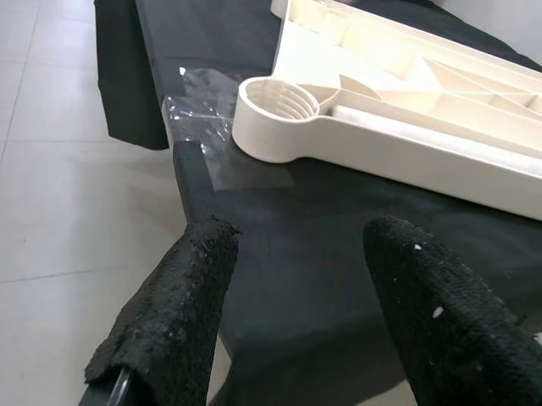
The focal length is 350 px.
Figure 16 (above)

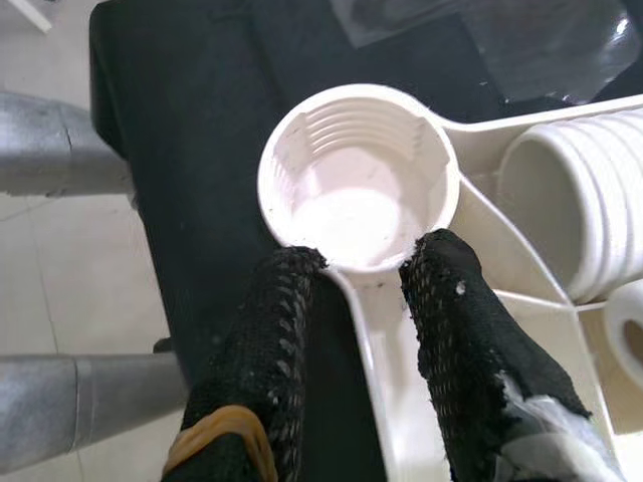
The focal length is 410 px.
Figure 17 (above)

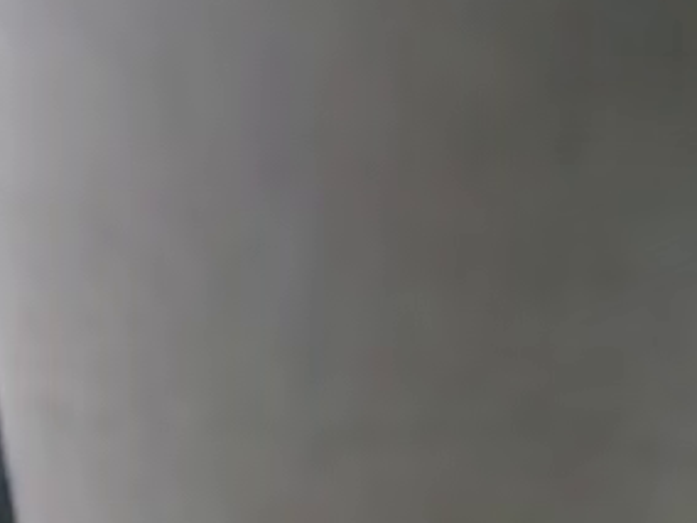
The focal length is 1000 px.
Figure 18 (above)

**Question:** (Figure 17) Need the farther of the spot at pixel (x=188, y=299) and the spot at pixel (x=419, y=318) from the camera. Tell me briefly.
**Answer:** The spot at pixel (x=188, y=299), it's more distant.

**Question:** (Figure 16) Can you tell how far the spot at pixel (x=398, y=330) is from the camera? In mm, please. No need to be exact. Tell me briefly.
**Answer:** 80 mm or so.

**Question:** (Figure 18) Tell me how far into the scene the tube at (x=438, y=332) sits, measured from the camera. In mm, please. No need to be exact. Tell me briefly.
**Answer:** 48 mm, roughly.

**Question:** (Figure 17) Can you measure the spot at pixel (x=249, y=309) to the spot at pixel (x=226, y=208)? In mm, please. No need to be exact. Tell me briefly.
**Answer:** 116 mm

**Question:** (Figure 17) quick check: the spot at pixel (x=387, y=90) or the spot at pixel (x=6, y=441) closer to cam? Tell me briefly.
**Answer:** The spot at pixel (x=387, y=90) is the nearer one.

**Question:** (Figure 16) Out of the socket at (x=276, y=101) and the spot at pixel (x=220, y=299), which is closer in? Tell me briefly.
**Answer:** the spot at pixel (x=220, y=299)

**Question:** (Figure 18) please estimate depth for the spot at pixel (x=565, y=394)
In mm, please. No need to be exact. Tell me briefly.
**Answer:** I'd say 48 mm.

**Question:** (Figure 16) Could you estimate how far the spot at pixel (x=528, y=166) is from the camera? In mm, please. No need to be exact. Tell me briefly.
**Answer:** About 253 mm.

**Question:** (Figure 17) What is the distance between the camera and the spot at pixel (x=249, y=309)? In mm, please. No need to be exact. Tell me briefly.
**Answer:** Looks like 72 mm.

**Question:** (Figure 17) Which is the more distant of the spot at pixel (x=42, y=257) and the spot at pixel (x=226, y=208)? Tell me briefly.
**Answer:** That's the spot at pixel (x=42, y=257).

